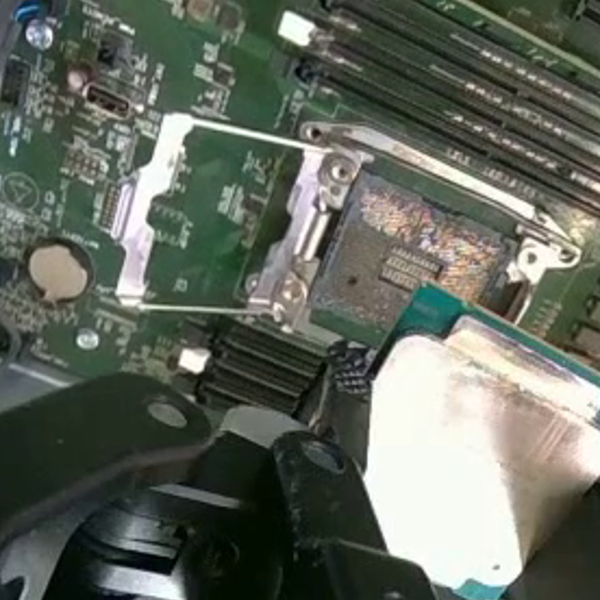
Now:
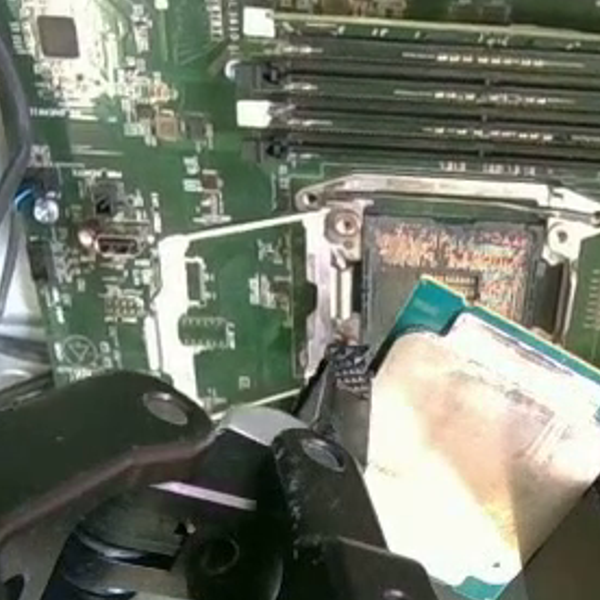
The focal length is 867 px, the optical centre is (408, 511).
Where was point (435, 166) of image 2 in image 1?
[442, 149]
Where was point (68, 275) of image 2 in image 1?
[38, 109]
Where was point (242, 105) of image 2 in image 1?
[289, 16]
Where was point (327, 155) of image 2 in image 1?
[346, 98]
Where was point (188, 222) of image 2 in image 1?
[184, 107]
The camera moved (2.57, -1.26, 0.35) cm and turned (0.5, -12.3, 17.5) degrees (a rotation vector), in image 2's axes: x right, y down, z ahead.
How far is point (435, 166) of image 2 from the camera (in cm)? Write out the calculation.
Same point in image 1: (442, 149)
Lens distortion: small
Without the rotation = (442, 149) rotated by (-0.5, 12.3, -17.5) degrees = (516, 130)
Disparity in x = 516 - 435 = 81 px
Pixels from centre = 516 - 408 = 108 px
Depth = (focal length * move right - pixels from centre * move ahead) / disparity = (867 * 2.57 - 108 * 0.35) / 81 = (2228.19 - 37.8) / 81 = 2190.39 / 81 = 27.0 cm
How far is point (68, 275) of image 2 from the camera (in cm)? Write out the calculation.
Same point in image 1: (38, 109)
Lens distortion: small
Without the rotation = (38, 109) rotated by (-0.5, 12.3, -17.5) degrees = (149, 241)
Disparity in x = 149 - 68 = 81 px
Pixels from centre = 149 - 408 = -259 px
Depth = (focal length * move right - pixels from centre * move ahead) / disparity = (867 * 2.57 - (-259) * 0.35) / 81 = (2228.19 - (-90.65)) / 81 = 2318.84 / 81 = 28.6 cm
